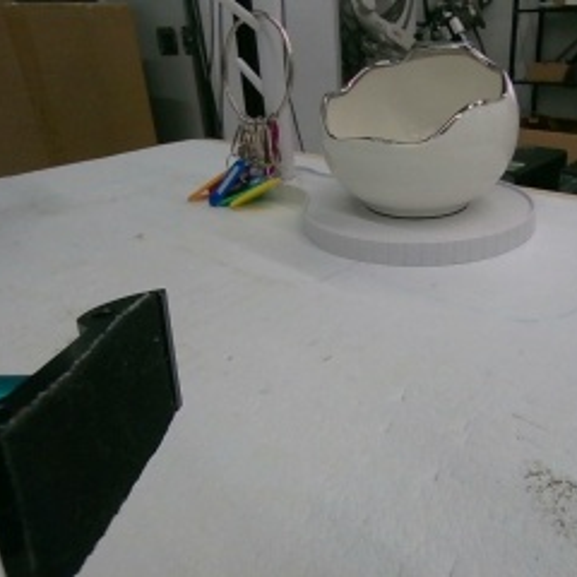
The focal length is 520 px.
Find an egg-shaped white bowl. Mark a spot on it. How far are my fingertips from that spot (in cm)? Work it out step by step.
Where the fingertips would meet: pixel (408, 328), depth ≈ 11.2 cm
Egg-shaped white bowl: pixel (421, 116), depth ≈ 39.6 cm
Forward = object depth − fingertip depth = 39.6 − 11.2 = 28.4 cm
Right of the fingertips ≈ 3.3 cm
Down from the fingertips ≈ -14.0 cm
Total distance = √(forward² + right² + down²) = √(28.4² + 3.3² + (-14.0)²) = 31.8 cm
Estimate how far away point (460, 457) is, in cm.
17.7
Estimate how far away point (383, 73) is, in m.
0.389
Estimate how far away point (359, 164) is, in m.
0.323
